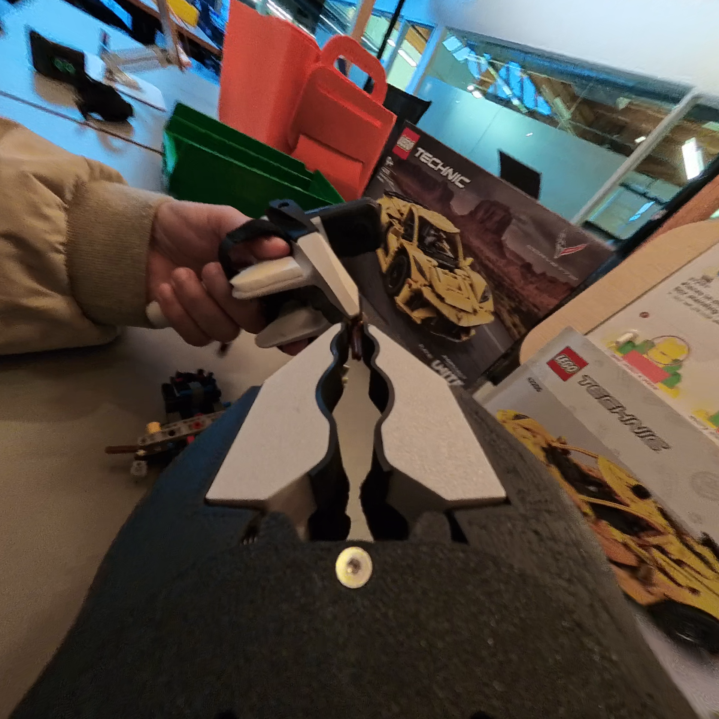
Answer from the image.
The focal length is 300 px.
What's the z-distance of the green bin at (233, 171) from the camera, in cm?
43.9 cm or so.
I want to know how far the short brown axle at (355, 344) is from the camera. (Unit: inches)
I'd say 5.5 in.
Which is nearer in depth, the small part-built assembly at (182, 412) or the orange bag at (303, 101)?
The small part-built assembly is nearer the lens.
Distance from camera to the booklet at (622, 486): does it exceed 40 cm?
No
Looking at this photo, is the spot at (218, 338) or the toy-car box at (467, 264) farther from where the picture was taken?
The toy-car box at (467, 264) is the farther one.
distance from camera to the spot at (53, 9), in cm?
The spot at (53, 9) sits about 94.3 cm away.
